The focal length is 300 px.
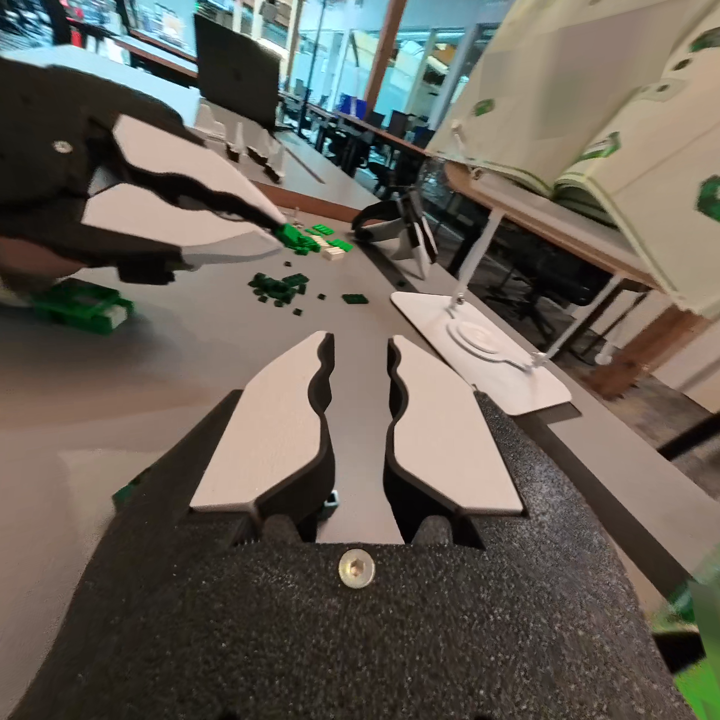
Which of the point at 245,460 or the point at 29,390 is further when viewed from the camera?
the point at 29,390

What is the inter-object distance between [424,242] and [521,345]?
0.866ft

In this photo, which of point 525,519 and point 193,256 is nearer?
point 525,519

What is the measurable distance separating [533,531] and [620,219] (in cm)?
25.7

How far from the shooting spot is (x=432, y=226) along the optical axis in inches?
164.95

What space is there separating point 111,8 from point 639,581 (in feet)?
16.712

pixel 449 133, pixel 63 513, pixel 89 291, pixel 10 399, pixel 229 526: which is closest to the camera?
pixel 229 526

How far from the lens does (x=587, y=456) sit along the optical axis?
0.294 metres

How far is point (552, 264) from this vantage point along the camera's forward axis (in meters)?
1.460

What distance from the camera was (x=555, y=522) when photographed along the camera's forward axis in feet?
0.197

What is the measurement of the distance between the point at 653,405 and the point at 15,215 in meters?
3.133

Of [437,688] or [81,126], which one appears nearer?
[437,688]

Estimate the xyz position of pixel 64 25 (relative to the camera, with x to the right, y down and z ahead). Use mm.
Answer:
(-1908, -2162, 1951)

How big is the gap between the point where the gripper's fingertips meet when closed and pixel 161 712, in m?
0.121

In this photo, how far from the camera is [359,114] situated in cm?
334.4

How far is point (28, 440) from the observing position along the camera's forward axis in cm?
14.5

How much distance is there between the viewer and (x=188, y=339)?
0.755ft

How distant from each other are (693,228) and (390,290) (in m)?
0.294

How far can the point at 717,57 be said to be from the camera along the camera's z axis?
0.206m

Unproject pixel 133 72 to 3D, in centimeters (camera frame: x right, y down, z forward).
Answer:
(-77.1, -97.9, 102.9)

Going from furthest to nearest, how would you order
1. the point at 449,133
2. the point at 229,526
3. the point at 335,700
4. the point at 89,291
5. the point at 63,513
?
the point at 449,133 > the point at 89,291 > the point at 63,513 > the point at 229,526 > the point at 335,700

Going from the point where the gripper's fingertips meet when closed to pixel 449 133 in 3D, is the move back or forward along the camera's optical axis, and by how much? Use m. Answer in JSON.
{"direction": "forward", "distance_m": 0.224}

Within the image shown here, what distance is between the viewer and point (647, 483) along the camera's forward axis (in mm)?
294

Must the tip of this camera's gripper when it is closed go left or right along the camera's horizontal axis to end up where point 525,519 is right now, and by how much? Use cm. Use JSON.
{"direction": "right", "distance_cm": 3.3}

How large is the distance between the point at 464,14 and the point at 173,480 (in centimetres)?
704.0

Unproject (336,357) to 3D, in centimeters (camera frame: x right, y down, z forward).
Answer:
(-2.1, -0.3, 27.7)

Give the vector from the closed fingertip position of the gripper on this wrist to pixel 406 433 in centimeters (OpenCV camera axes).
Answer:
(1.2, 2.9, -6.4)
